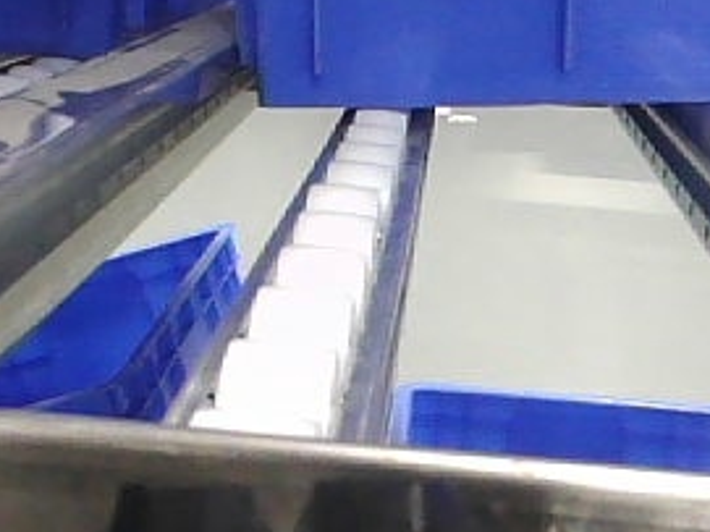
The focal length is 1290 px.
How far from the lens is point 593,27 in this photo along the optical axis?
1.744 feet

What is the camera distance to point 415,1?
1.750 feet

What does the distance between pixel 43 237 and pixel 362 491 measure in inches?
8.85

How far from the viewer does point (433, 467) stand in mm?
146

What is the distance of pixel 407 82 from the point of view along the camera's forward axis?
1.792 ft

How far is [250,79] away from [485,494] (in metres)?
0.461

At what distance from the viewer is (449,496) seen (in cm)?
11.2

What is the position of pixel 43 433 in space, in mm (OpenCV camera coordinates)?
(-37, 20, 151)

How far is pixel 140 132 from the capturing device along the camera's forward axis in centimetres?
41.6

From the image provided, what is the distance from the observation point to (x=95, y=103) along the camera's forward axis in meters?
0.389

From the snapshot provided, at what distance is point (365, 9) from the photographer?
1.759ft

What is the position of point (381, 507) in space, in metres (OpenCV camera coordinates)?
(0.002, 0.020, 0.109)

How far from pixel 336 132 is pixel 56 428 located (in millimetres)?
408

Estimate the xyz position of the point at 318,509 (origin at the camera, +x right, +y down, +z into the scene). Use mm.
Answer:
(-3, 20, 106)

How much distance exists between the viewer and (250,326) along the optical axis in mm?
284
